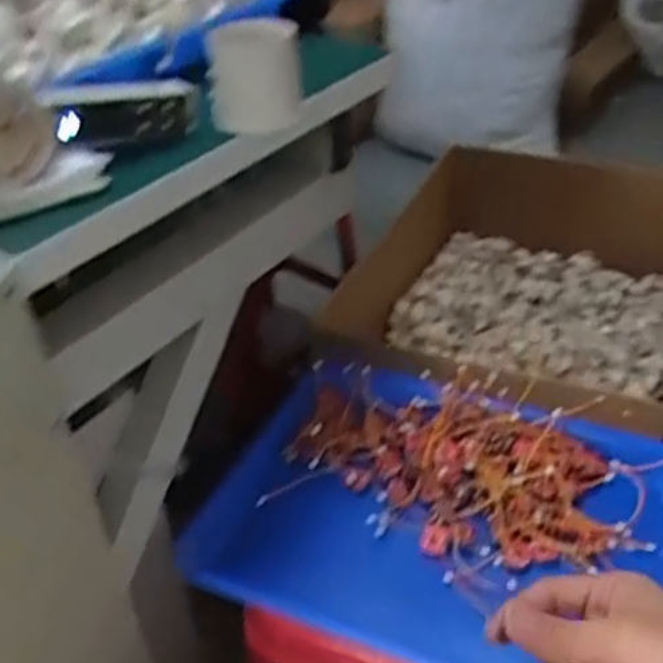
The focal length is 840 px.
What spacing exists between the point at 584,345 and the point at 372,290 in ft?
1.590

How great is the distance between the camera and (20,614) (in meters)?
0.564

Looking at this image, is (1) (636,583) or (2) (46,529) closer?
(1) (636,583)

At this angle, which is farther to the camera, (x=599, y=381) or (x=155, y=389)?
(x=599, y=381)

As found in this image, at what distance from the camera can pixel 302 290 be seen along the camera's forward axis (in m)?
1.605

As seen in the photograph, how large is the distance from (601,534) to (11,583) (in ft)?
1.349

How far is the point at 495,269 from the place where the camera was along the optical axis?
4.611 feet

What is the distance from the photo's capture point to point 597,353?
1156mm

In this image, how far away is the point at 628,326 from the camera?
4.018 ft

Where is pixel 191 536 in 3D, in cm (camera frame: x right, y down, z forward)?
(-9.8, 14.4, 58.6)

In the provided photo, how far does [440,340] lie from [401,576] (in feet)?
2.198

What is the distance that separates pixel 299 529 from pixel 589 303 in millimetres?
819

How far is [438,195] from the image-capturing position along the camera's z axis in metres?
1.395

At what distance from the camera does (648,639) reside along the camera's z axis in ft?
1.209

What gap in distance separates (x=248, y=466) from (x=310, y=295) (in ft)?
3.100

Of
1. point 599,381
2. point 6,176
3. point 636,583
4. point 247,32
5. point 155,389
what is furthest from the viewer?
point 599,381

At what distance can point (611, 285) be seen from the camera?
1312 millimetres

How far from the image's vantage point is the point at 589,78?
7.646 ft

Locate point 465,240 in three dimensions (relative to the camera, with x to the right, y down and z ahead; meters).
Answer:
(0.220, -0.148, 1.383)

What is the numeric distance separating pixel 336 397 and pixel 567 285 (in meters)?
0.707

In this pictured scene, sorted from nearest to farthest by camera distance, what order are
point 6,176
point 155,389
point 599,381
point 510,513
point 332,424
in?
point 6,176
point 155,389
point 510,513
point 332,424
point 599,381

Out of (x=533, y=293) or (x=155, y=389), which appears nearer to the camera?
(x=155, y=389)

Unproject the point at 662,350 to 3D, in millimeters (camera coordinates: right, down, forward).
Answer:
(452, 27, 1140)
